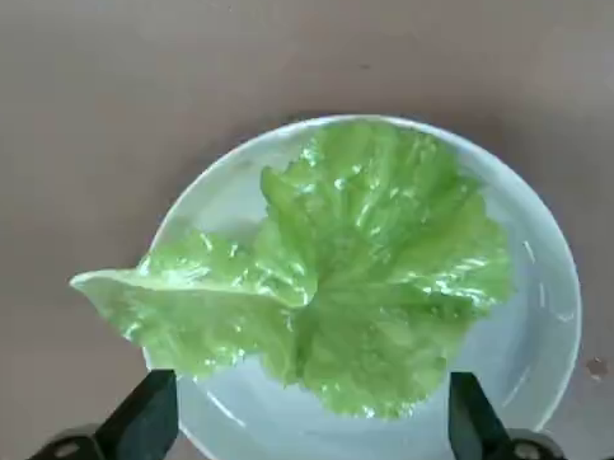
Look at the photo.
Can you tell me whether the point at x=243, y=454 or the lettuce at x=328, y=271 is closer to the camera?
lettuce at x=328, y=271
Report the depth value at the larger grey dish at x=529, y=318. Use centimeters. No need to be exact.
21
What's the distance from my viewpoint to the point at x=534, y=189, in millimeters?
202
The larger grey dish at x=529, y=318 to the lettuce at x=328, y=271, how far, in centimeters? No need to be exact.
9
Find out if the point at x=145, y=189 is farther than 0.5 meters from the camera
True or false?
false
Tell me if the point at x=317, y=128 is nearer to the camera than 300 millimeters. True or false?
true
